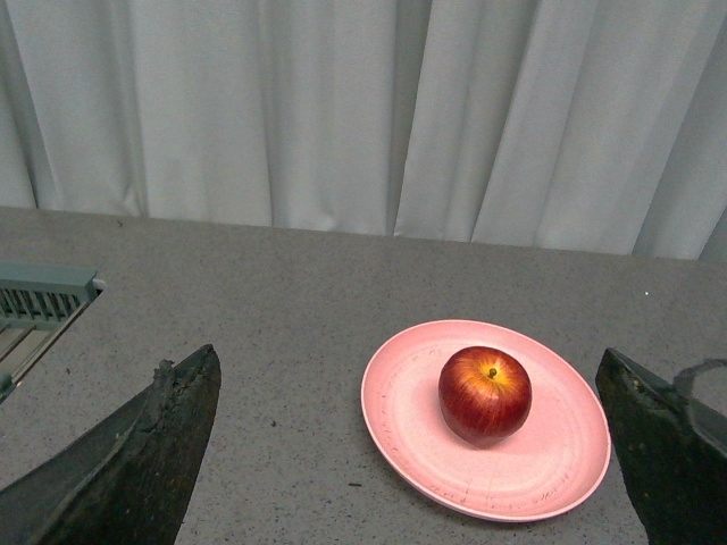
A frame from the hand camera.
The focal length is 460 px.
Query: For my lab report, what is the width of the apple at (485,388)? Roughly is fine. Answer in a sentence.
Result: That'd be about 76 millimetres.
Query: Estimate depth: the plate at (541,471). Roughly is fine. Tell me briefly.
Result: Somewhere near 386 millimetres.
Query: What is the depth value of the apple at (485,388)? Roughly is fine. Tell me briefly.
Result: Somewhere near 371 millimetres.
